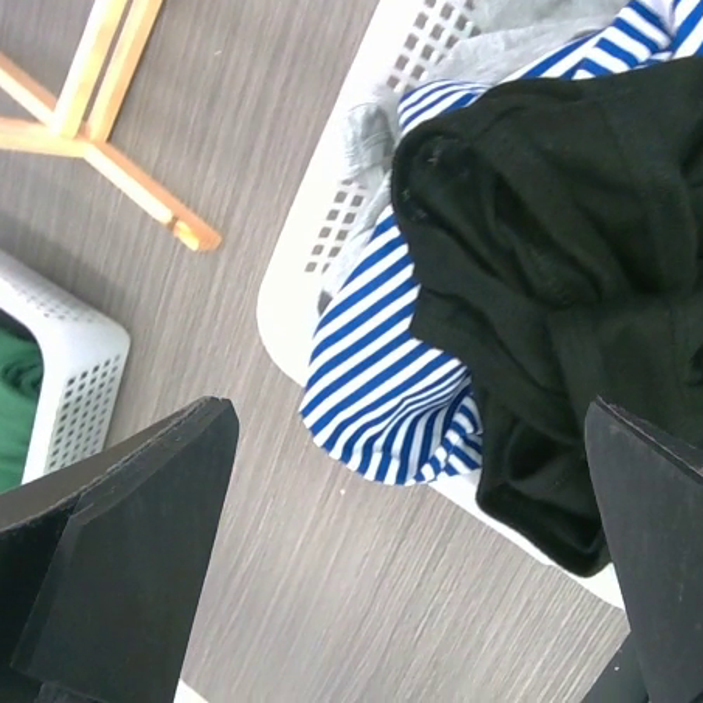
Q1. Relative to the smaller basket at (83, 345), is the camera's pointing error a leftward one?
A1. No

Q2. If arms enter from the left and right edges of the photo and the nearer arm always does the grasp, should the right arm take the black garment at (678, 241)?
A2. Yes

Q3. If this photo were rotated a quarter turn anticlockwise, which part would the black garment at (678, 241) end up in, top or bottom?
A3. Top

